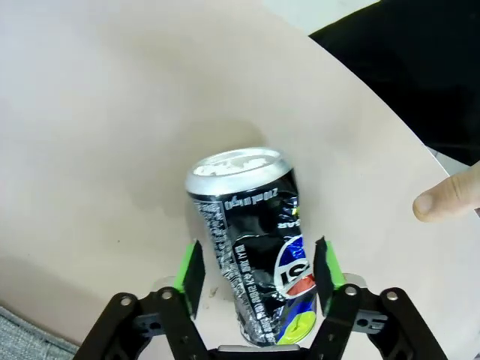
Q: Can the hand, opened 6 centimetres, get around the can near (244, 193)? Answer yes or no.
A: Yes
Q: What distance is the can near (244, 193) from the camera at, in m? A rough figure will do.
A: The camera is 0.11 metres from the can near (244, 193).
